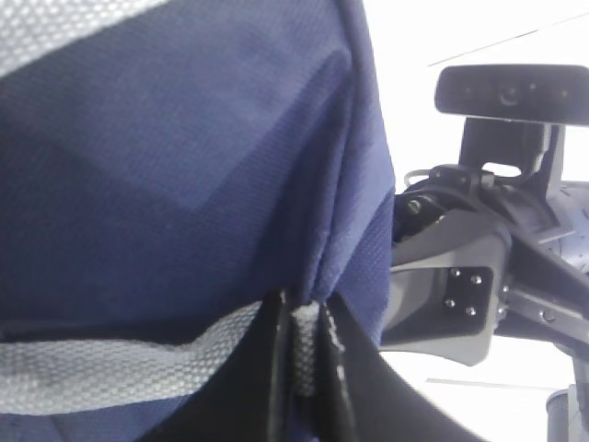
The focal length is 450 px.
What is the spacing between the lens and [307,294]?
0.360 ft

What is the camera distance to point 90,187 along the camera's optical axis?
105 millimetres

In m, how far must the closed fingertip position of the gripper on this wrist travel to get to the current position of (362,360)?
0.038

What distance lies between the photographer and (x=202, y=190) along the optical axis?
0.113 metres

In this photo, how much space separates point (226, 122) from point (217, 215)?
2.4 centimetres

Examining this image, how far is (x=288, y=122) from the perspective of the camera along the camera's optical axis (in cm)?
11.4

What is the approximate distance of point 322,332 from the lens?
9.7 cm

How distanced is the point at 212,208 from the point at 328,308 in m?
0.038

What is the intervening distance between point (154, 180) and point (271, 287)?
43 millimetres

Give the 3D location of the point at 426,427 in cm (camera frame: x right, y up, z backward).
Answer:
(1.8, -3.1, -6.3)

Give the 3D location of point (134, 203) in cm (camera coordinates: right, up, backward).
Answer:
(-3.8, 0.1, -11.0)

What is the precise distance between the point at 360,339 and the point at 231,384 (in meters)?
0.029

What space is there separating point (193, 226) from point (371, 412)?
0.067 metres

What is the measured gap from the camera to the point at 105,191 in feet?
0.349

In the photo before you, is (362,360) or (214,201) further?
(214,201)

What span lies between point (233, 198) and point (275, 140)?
0.018 m

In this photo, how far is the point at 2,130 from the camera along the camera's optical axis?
96 millimetres

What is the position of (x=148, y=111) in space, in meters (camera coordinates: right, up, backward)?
(-0.033, 0.021, -0.102)

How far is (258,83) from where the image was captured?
0.109m

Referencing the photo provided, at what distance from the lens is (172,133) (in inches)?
4.16

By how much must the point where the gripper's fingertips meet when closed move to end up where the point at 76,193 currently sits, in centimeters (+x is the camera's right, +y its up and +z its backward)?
(-5.3, 3.8, 1.5)
